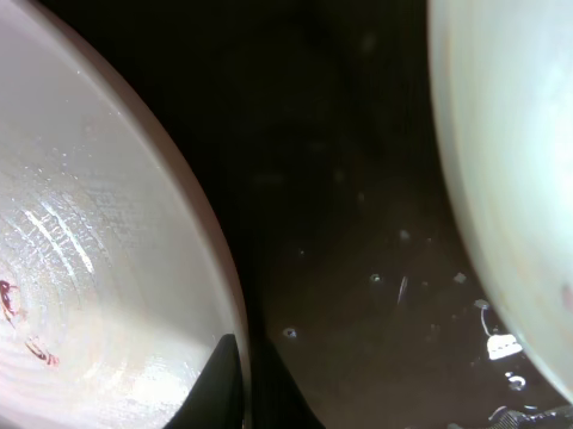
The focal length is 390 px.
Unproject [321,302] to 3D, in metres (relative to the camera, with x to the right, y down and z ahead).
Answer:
(0.008, 0.021, 0.093)

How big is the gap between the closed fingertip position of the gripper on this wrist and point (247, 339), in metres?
0.004

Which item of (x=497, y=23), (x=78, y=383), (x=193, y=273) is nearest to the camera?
(x=497, y=23)

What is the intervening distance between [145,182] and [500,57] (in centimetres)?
6.9

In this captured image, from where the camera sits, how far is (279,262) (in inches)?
3.55

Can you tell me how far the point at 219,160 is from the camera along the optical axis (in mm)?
80

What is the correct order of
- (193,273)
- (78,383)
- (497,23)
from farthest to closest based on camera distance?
(78,383), (193,273), (497,23)

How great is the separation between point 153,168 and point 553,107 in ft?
0.238

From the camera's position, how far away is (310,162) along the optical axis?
0.260ft

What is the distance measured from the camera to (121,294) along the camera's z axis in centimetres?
9.4

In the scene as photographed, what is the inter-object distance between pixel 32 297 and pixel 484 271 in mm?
112

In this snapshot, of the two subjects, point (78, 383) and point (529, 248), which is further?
point (78, 383)

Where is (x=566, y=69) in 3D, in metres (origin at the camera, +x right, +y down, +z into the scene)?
(0.044, -0.023, 0.065)

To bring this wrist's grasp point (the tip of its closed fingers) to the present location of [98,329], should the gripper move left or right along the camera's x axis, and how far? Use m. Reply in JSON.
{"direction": "left", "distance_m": 0.041}

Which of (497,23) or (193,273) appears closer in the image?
(497,23)

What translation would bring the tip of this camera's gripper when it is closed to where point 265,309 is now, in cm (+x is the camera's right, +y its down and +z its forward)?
(0.5, -1.1, 0.1)

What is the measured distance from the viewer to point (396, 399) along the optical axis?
0.101 metres

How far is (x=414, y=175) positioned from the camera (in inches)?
3.02

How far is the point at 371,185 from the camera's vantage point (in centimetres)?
7.9

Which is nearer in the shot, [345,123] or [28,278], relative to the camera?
[345,123]

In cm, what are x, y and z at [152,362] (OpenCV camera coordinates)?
(-3.6, 4.0, 10.1)

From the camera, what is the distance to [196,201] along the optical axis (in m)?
0.082

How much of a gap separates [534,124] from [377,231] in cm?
3.3

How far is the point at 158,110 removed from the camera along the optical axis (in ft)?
0.248

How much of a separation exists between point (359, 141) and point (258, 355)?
0.048 metres

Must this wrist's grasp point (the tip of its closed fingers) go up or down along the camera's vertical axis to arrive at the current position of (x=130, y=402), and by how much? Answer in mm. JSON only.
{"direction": "down", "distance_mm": 20}

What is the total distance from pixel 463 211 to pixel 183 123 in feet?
0.189
